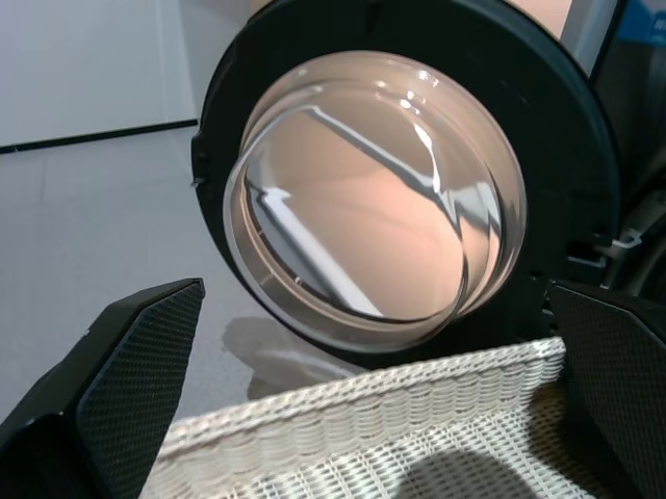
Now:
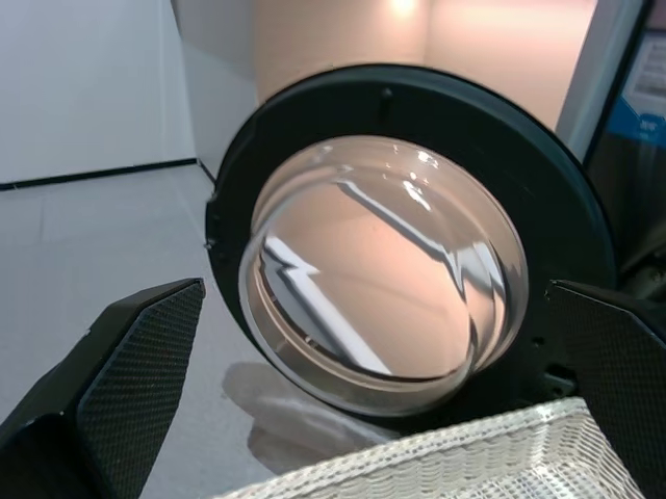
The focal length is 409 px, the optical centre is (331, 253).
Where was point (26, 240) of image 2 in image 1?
[28, 201]
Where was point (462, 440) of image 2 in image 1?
[452, 371]
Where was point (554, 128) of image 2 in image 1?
[559, 35]
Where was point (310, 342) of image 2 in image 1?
[299, 281]
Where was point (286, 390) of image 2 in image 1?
[286, 343]
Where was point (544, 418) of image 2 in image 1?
[540, 353]
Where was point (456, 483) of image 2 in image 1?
[446, 416]
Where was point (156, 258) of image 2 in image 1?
[157, 217]
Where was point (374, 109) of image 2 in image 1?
[360, 19]
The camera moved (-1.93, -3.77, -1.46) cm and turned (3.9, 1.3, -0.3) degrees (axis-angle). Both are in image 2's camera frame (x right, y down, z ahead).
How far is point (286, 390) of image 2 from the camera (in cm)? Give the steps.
Same point in image 1: (286, 343)
Lens distortion: small
Corrected for the turn = (286, 343) rotated by (-3.9, -1.3, 0.3) degrees = (275, 373)
Parallax in y = 373 − 390 = -17 px
Pixels from centre = 373 − 253 = 120 px
Depth = (focal length × move down − pixels from centre × move ahead) / parallax = (409 × (-3.77) − 120 × (-1.46)) / (-17) = (-1541.93 − (-175.2)) / (-17) = -1366.73 / (-17) = 80.4 cm
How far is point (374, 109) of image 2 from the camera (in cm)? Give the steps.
Same point in image 1: (360, 19)
Lens distortion: small
Corrected for the turn = (360, 19) rotated by (-3.9, -1.3, 0.3) degrees = (351, 55)
Parallax in y = 55 − 109 = -54 px
Pixels from centre = 55 − 253 = -198 px
Depth = (focal length × move down − pixels from centre × move ahead) / parallax = (409 × (-3.77) − (-198) × (-1.46)) / (-54) = (-1541.93 − 289.08) / (-54) = -1831.01 / (-54) = 33.9 cm
